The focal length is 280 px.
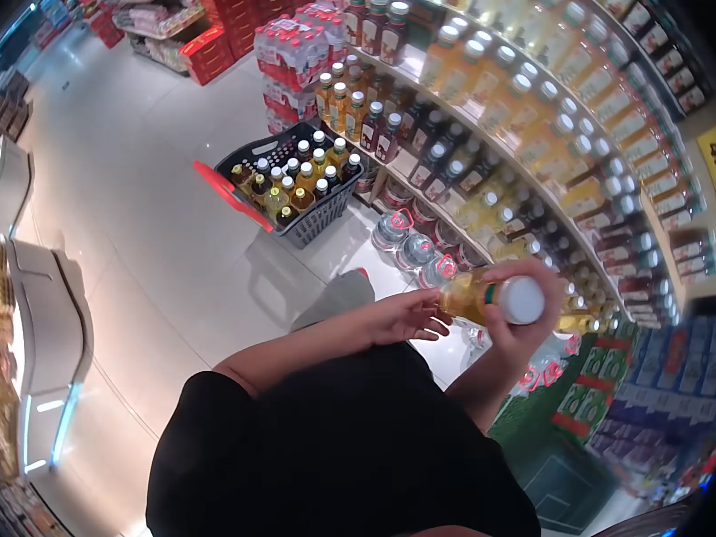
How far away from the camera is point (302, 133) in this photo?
1.078 meters

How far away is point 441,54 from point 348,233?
1089mm

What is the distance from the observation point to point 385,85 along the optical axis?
32.64 inches

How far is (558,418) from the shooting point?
4.845 ft

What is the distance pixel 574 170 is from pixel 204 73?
2306 mm

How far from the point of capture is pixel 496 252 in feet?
3.270

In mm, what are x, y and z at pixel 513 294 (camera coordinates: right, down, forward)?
(123, 20, 192)

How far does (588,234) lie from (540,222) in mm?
210

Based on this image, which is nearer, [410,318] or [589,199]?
[410,318]

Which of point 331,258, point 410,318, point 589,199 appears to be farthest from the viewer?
point 331,258

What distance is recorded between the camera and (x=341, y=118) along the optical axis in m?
0.923

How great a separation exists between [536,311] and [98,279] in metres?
1.976

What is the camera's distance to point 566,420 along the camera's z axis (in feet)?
4.662

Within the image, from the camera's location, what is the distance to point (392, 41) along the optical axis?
513 millimetres

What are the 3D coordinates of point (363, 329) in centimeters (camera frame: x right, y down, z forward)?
(0.7, 7.9, 35.3)

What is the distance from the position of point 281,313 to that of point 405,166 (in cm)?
91.8

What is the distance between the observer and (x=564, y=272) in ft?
2.671

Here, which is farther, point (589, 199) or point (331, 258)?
point (331, 258)

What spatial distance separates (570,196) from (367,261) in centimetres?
107.8

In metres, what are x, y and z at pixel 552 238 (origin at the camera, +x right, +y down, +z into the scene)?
(0.691, -0.108, 0.793)

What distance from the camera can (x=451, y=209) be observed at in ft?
3.308

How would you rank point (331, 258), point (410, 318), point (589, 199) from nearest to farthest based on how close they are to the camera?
point (410, 318) < point (589, 199) < point (331, 258)
